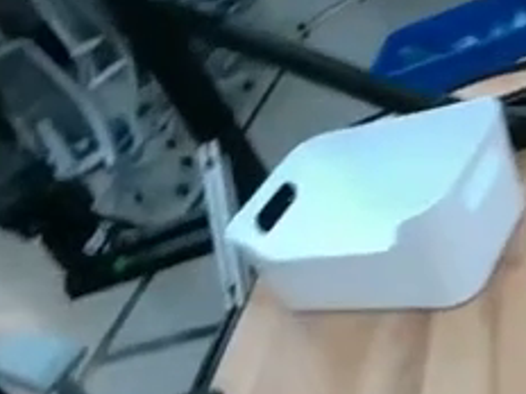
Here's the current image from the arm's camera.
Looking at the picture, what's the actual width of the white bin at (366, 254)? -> 8.1 inches
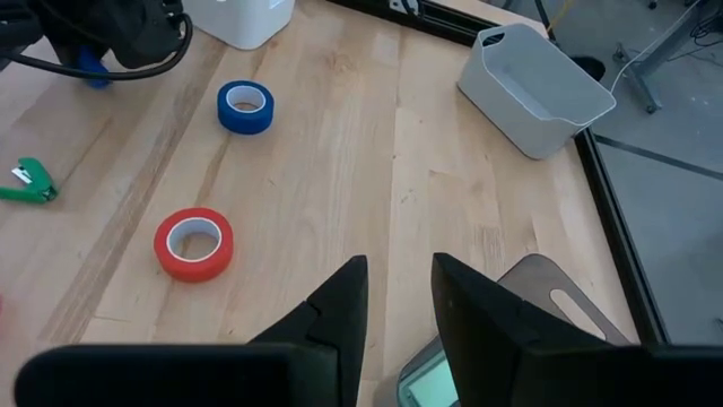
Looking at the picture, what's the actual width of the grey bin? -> 7.6 inches
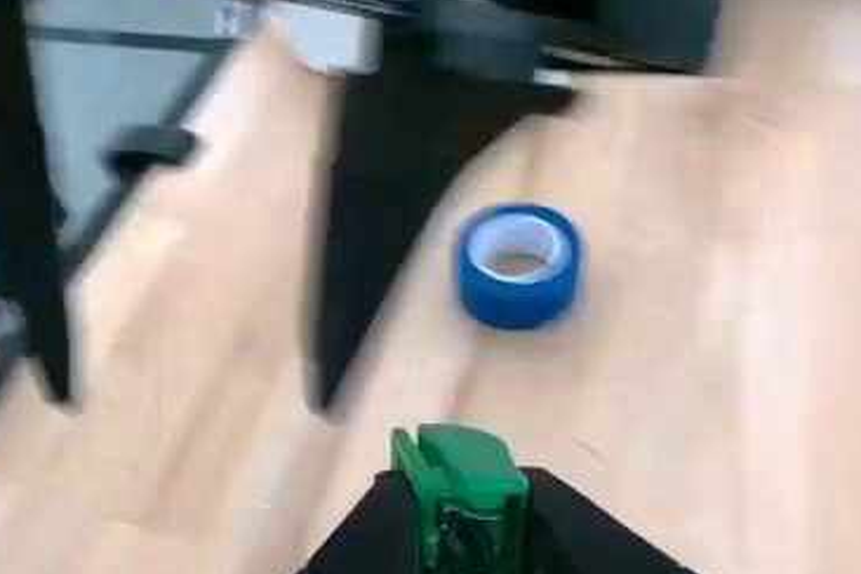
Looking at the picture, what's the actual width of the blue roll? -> 2.2 inches
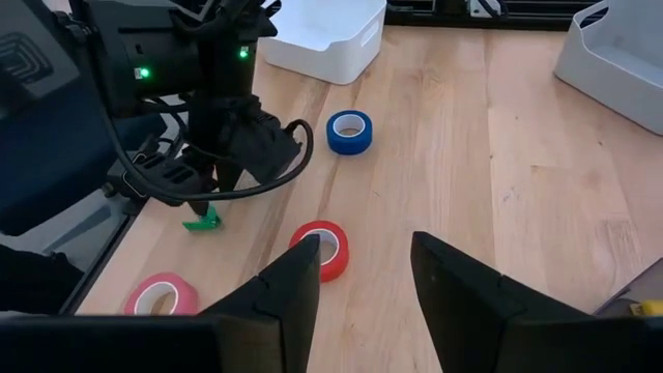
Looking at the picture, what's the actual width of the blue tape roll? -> 2.3 inches
